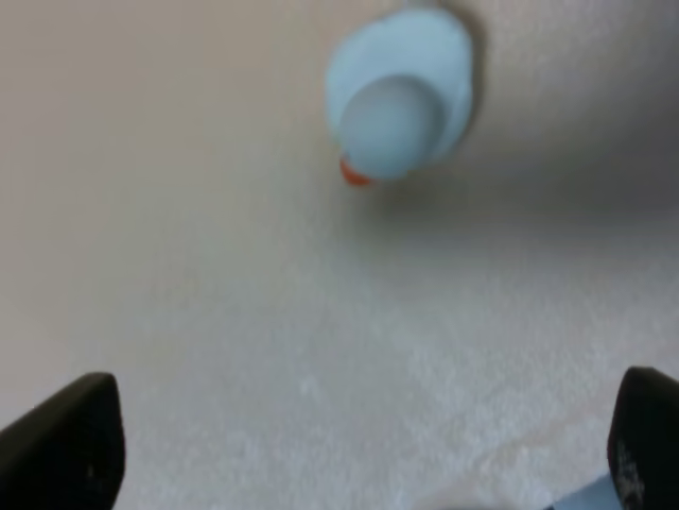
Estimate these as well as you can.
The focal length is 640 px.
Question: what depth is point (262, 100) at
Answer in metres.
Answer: 0.192 meters

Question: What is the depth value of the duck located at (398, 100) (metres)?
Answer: 0.180 meters

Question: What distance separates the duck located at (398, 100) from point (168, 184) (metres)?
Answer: 0.075 meters

